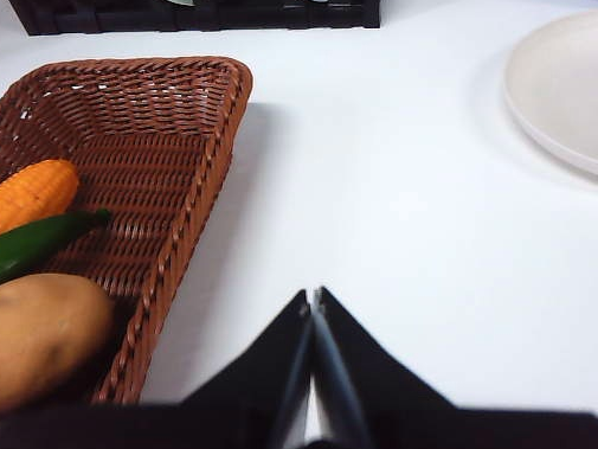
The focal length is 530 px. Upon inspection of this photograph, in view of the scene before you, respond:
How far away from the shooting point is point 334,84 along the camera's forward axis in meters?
0.474

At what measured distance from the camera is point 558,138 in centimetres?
37.3

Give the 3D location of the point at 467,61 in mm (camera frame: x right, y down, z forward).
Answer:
(150, -146, 468)

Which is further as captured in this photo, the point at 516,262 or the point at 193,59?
the point at 193,59

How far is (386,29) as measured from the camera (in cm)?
52.2

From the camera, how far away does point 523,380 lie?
278mm

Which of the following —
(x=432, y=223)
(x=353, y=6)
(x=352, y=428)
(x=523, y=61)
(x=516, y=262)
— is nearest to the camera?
(x=352, y=428)

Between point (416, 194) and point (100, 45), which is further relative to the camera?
point (100, 45)

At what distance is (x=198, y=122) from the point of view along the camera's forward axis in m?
0.426

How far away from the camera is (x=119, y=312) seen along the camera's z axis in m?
0.327

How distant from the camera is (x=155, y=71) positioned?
0.410 m

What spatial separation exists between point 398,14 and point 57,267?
398 millimetres

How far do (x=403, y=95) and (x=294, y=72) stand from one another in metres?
0.110

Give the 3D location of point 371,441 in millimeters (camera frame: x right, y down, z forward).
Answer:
(10, 29, 72)

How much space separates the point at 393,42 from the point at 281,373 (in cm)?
47.2

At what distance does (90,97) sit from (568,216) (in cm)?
36.9

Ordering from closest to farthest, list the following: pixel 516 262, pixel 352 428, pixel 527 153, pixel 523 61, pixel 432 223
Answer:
pixel 352 428 < pixel 516 262 < pixel 432 223 < pixel 527 153 < pixel 523 61

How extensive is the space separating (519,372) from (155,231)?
0.240 metres

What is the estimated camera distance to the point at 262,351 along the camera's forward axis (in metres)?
0.097

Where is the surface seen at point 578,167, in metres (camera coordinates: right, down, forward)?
(0.185, -0.038, 0.349)

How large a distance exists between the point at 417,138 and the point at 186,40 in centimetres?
28.9

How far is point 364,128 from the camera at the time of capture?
0.429 m

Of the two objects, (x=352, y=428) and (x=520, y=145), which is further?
(x=520, y=145)
